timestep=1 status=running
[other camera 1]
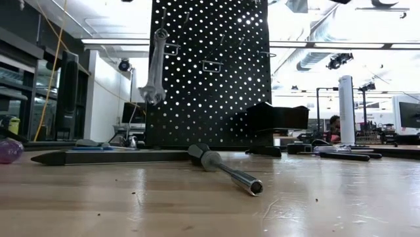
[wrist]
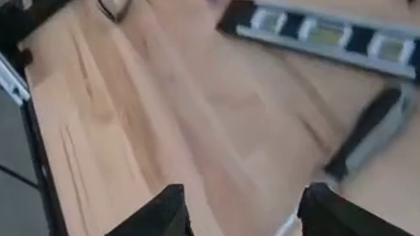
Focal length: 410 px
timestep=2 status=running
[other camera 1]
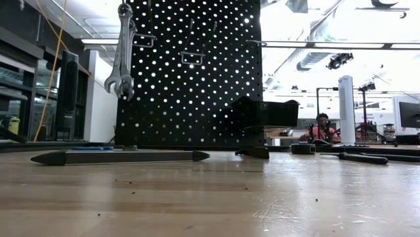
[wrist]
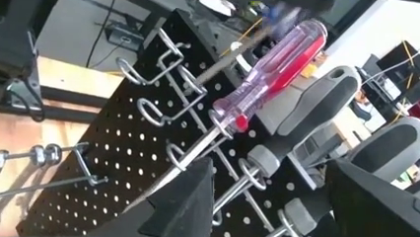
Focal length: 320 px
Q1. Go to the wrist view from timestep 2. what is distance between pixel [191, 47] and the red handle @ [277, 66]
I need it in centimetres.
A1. 8.3

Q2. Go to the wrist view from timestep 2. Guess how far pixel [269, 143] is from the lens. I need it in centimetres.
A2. 21.2

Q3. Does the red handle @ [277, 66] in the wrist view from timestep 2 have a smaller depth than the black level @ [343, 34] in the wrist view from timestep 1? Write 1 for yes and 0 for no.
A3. 1

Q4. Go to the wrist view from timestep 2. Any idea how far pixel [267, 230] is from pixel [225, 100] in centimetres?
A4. 9.4

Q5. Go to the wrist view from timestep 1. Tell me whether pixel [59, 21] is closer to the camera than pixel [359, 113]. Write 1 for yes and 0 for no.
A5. 0

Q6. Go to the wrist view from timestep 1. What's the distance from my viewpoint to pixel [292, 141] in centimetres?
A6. 34.4

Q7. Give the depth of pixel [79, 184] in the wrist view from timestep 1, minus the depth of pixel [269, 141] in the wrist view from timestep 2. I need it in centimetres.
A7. 20.8

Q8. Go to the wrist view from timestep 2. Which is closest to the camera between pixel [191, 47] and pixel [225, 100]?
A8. pixel [225, 100]

